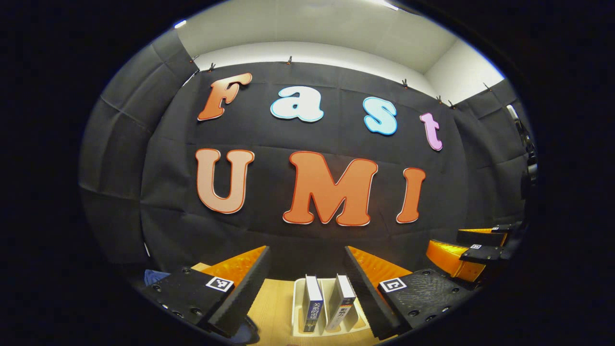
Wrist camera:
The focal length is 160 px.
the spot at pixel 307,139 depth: 608 mm
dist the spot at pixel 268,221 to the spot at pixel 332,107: 621 mm
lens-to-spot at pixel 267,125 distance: 607 mm
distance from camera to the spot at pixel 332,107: 629 mm
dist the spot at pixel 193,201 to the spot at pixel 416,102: 1397 mm
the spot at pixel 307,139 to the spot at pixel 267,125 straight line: 186 mm
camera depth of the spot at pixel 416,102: 672 mm
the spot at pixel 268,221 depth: 585 mm
